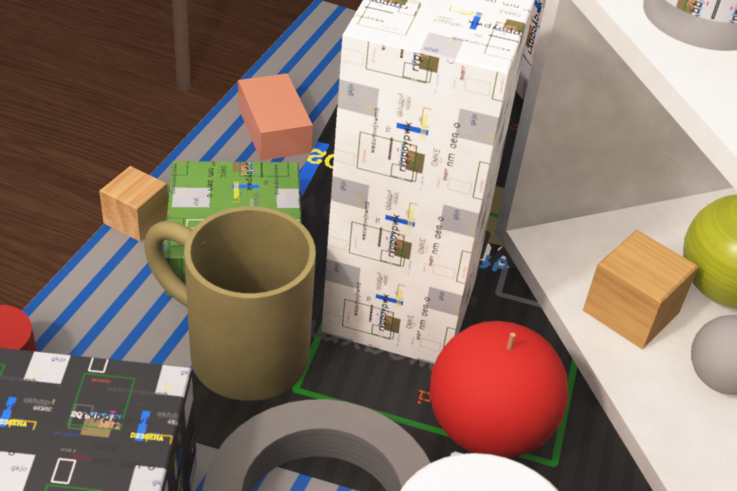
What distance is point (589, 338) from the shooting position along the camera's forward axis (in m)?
0.601

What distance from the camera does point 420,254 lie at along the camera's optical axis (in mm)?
540

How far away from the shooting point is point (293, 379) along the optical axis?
572mm

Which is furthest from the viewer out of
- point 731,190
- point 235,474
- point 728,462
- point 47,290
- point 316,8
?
point 316,8

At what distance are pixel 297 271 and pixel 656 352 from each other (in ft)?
0.677

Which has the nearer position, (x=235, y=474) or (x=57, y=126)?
(x=235, y=474)

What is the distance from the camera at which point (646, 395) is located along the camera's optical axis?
57.4 cm

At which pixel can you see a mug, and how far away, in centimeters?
(237, 325), 52.5 centimeters

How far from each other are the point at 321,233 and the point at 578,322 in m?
0.167

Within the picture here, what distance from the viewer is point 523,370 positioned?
1.687 feet

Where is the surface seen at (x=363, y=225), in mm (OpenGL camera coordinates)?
(-3, 10, -538)

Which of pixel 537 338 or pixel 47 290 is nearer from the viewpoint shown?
pixel 537 338

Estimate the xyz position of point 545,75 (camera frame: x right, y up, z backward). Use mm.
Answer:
(96, 93, -579)

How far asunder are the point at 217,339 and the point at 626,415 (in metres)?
0.219

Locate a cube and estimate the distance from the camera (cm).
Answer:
[639,288], 57.6 cm

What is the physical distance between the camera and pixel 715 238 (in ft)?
1.947

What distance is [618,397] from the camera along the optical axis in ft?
1.877

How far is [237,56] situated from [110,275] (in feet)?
5.736

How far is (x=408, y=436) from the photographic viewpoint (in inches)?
20.81
